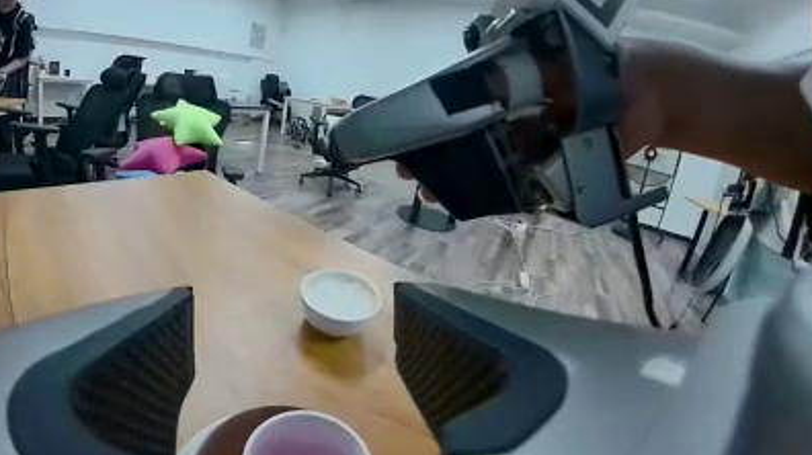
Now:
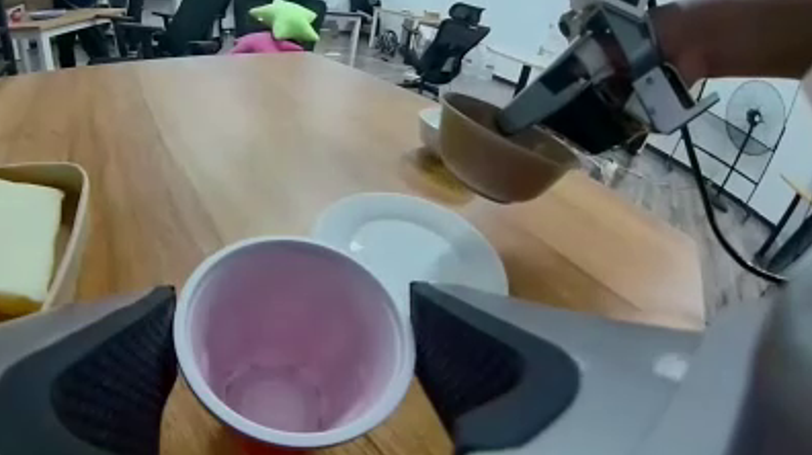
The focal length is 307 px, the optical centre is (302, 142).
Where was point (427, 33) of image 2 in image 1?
[333, 123]
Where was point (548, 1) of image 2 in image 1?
hidden
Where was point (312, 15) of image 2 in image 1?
[216, 118]
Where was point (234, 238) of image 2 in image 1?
out of view
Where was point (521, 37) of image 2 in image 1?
hidden
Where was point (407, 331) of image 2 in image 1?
on the gripper
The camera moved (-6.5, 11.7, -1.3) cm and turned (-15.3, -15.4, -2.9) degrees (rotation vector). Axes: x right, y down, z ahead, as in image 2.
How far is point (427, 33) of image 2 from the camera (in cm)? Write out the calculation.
Match in image 1: (333, 123)
Lens distortion: too large to triangulate
Estimated depth: about 296.5 cm
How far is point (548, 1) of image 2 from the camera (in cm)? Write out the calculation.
Match in image 1: hidden, so can't triangulate
Estimated depth: about 376.2 cm
